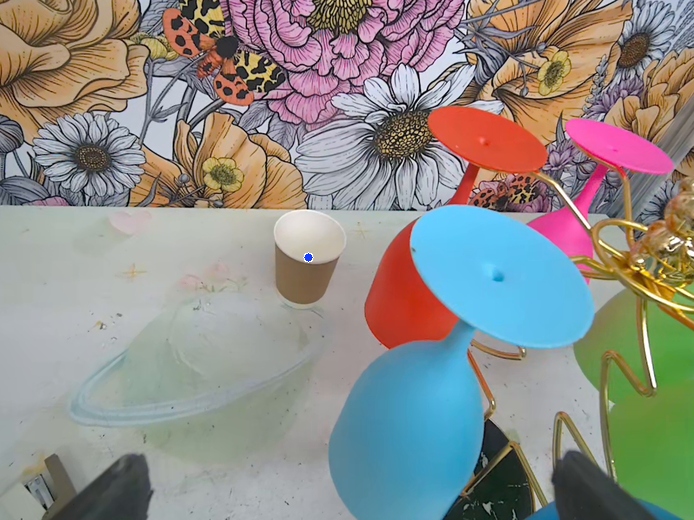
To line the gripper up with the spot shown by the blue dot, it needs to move 5 cm to the left.
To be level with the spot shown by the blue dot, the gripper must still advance 36 cm.
